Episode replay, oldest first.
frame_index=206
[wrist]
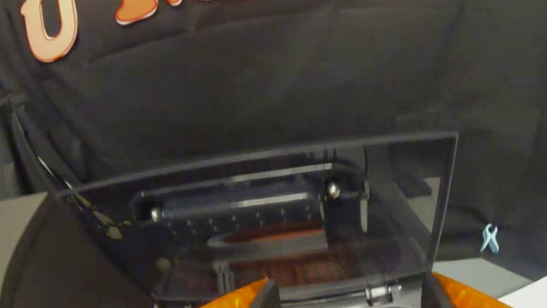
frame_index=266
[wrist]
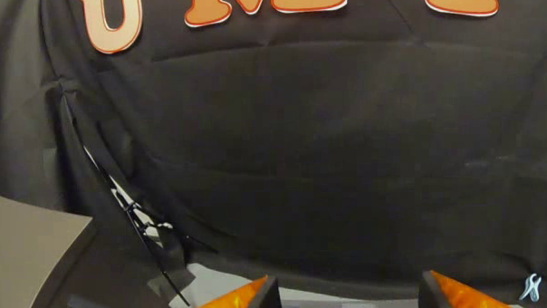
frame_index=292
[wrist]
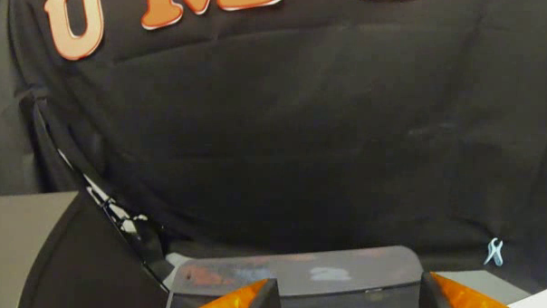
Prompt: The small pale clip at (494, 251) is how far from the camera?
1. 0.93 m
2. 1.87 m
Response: 1

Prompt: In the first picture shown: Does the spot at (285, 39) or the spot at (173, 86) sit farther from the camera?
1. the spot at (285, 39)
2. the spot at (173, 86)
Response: 2

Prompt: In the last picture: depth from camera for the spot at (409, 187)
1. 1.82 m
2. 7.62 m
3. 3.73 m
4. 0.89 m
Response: 4

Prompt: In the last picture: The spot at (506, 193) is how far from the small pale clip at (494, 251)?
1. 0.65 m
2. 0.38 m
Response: 2

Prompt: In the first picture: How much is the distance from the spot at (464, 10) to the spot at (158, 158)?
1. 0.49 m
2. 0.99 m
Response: 2

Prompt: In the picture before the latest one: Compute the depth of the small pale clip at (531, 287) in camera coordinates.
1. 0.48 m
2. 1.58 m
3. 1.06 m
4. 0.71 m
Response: 4

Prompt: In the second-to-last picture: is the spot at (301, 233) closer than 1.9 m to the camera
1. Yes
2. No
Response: 1

